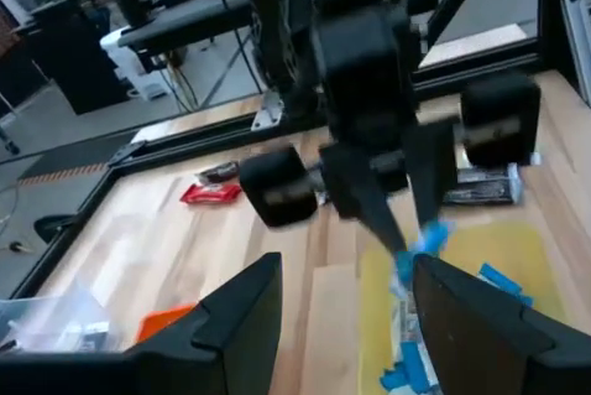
How far should the end effector advance along its axis to be level with the yellow bin near x=495, y=259? A rough figure will do. 18 cm from the fingertips.
lateral offset of the yellow bin near x=495, y=259 from the gripper fingers? A rough figure will do. Should be 13 cm right.
